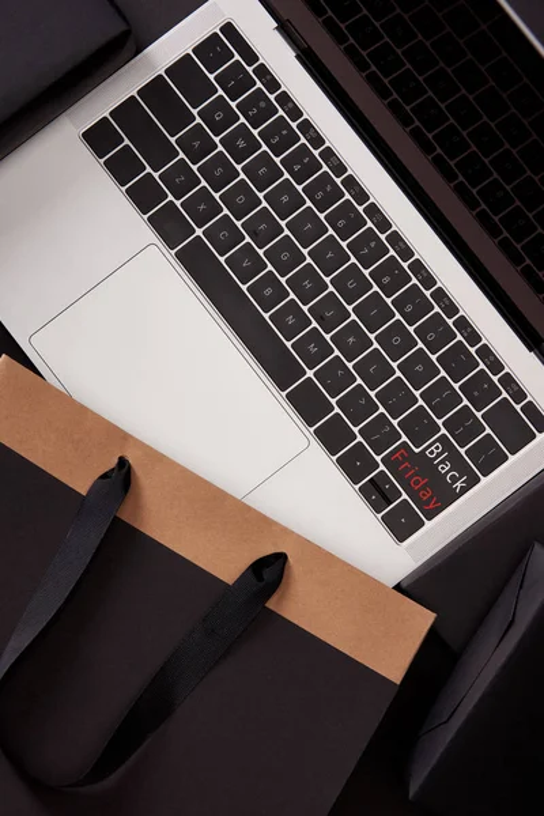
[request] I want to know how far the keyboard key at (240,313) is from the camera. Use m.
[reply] Close to 0.659 meters.
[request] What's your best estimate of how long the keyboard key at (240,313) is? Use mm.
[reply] About 93 millimeters.
